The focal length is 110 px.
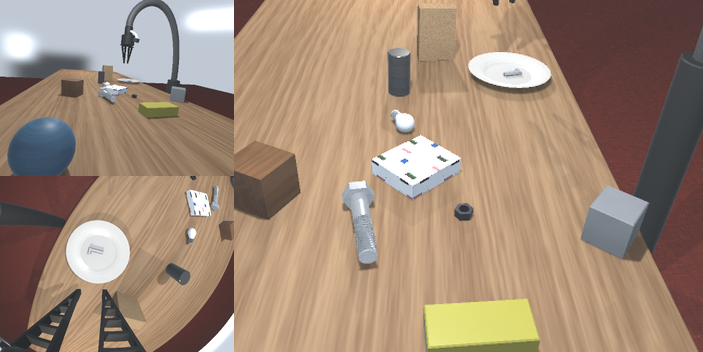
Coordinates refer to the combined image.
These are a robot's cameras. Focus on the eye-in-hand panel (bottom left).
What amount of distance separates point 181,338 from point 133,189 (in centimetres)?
230.7

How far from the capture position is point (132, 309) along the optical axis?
22.4 centimetres

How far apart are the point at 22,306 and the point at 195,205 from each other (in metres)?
1.814

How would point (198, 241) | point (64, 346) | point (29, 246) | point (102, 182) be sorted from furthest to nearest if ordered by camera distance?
point (29, 246), point (64, 346), point (198, 241), point (102, 182)

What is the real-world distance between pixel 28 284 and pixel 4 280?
0.496 metres

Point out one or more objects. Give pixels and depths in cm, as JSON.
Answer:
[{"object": "bulb", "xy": [191, 234], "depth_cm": 23.1}, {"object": "box", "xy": [129, 310], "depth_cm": 21.6}, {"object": "hex key", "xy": [94, 250], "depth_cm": 23.1}, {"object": "cylinder", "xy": [178, 274], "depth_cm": 21.7}, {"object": "plate", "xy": [95, 261], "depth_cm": 24.5}]

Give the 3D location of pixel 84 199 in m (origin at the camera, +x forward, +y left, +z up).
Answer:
(0.206, 0.072, 0.151)

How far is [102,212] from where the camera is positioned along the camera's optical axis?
0.220 metres

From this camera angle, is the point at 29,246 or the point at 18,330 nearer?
the point at 29,246

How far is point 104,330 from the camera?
1.045 ft

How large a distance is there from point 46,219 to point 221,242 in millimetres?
860

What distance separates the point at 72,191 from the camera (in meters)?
0.683

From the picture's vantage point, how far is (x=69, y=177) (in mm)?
638

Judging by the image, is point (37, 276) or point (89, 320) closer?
point (89, 320)

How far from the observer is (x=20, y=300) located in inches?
35.81

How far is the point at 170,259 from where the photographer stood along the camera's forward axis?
267 mm

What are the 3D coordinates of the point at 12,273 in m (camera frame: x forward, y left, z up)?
(0.803, 1.232, -0.110)

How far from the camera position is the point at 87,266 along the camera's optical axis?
247mm
